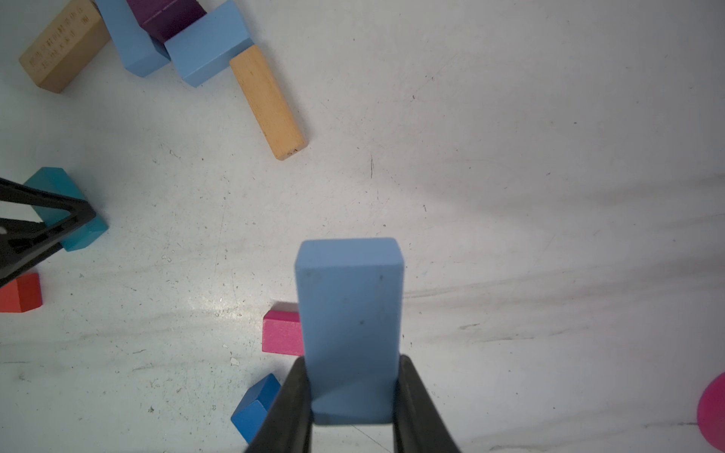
- point (508, 113) vs point (55, 333) nearer: point (508, 113)
- true distance point (513, 204) to point (128, 197): 320 mm
- point (128, 197) z-depth: 216 mm
- camera depth of point (284, 107): 188 mm
- true distance point (116, 52) to point (168, 381): 266 mm
- point (168, 381) depth estimate: 231 mm
